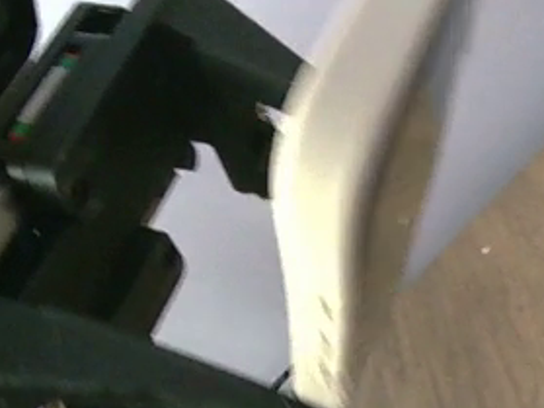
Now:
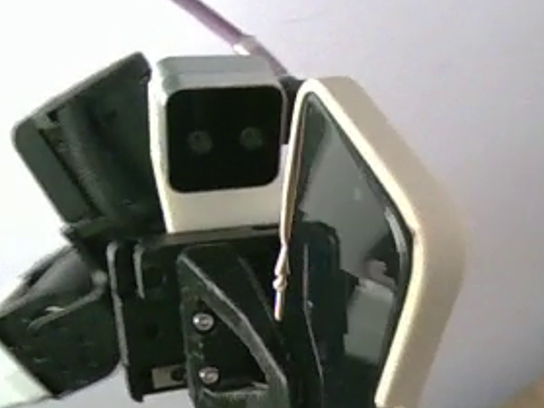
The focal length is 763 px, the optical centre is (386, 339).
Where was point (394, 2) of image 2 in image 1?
out of view
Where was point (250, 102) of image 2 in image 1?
moved
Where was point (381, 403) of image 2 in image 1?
moved
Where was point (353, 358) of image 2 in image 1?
moved
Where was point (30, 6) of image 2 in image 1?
out of view
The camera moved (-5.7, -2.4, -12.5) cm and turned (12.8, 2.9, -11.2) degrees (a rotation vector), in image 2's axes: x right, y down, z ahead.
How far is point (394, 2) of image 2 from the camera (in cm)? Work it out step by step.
Match in image 1: out of view, so can't triangulate
Depth by eye ~ 67.9 cm
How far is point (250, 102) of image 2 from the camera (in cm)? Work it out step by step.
Match in image 1: it moved, so can't triangulate
Depth by eye ~ 26.4 cm
